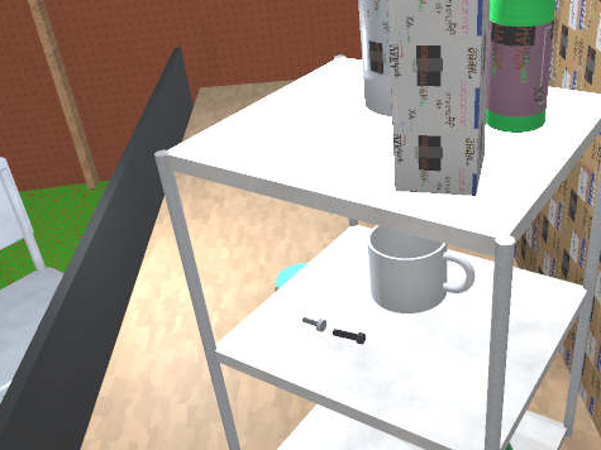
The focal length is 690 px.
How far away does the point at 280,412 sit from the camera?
101.3 cm

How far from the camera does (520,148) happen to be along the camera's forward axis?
22.86 inches

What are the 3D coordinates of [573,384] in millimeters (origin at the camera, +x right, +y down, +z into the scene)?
(354, 208, 852)

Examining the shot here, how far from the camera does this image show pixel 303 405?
1020 mm

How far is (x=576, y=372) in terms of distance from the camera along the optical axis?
33.09 inches

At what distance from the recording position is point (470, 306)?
30.51 inches

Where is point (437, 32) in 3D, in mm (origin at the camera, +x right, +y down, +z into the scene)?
(93, -131, 464)

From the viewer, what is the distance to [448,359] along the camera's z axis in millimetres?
705

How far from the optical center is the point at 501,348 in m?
0.505

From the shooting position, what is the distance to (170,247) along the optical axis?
1.451 metres

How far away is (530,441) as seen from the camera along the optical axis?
0.885m
